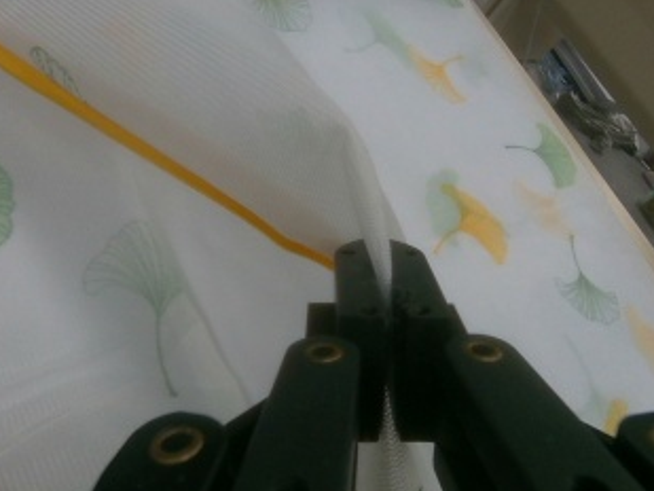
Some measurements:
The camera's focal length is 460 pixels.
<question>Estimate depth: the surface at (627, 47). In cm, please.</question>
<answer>123.5 centimeters</answer>
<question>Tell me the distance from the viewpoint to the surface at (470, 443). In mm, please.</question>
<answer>62 millimeters</answer>
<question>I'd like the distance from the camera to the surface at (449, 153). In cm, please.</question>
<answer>28.9 centimeters</answer>
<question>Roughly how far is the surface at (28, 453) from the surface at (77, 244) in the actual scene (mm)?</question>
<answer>70 millimeters</answer>
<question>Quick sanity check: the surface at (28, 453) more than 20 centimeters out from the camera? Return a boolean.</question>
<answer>false</answer>
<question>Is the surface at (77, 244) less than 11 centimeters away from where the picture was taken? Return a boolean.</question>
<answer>false</answer>
